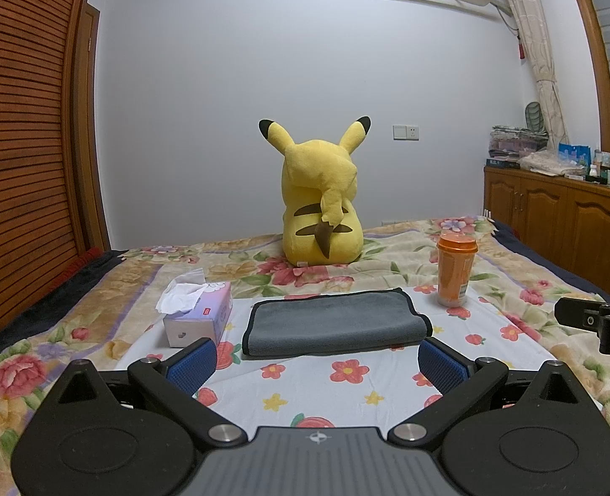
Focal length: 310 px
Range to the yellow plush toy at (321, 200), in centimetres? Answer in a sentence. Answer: Along the camera's viewing axis, the yellow plush toy at (321, 200) is 82.2 cm out.
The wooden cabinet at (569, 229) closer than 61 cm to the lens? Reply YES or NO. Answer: NO
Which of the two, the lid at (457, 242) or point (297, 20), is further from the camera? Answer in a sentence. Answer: Of the lid at (457, 242) and point (297, 20), the more remote from the camera is point (297, 20).
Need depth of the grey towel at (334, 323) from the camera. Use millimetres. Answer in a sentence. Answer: The estimated depth of the grey towel at (334, 323) from the camera is 520 mm.
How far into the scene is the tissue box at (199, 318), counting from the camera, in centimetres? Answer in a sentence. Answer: From the lens, the tissue box at (199, 318) is about 47.1 cm away.
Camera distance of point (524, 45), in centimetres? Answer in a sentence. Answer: Point (524, 45) sits 139.7 cm from the camera.
